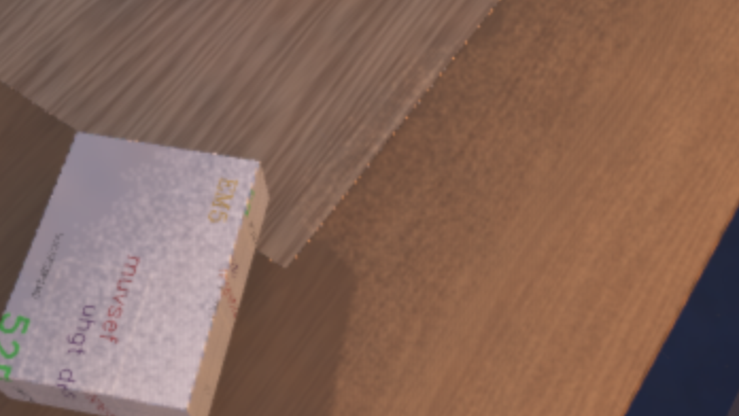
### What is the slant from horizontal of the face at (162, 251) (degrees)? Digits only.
0

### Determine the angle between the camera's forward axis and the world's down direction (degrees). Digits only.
26

